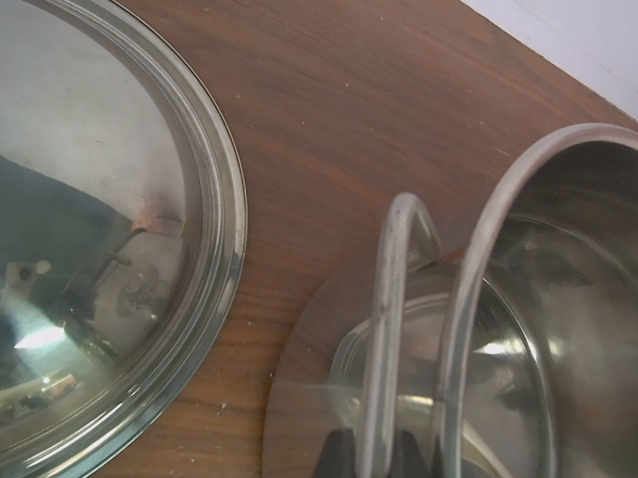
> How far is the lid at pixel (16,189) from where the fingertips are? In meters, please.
0.173m
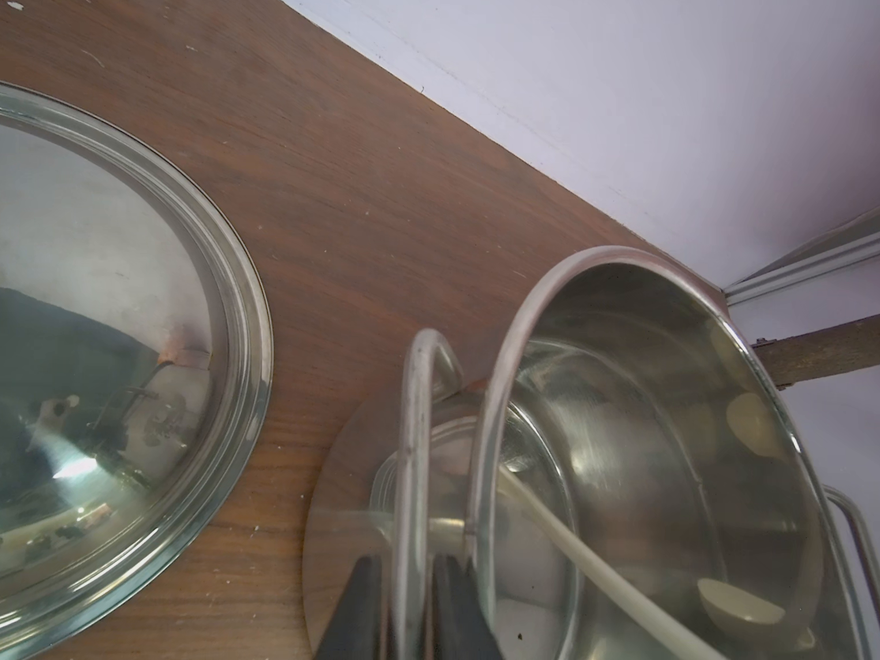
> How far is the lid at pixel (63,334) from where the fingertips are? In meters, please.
0.189m
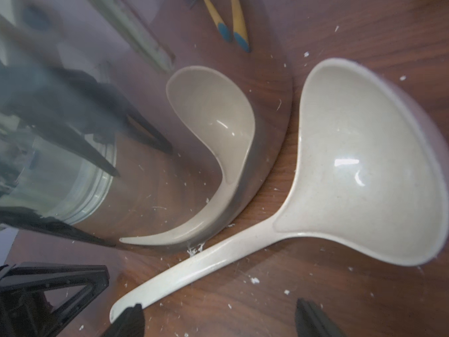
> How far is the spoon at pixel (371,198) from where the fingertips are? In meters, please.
0.092m
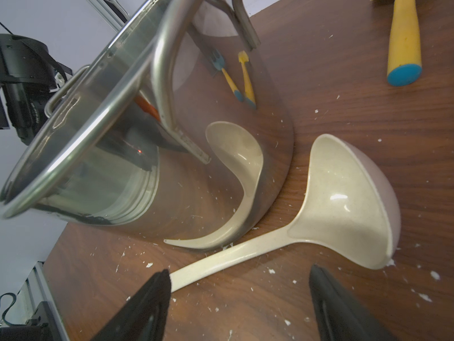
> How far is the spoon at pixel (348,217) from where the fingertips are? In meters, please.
0.099m
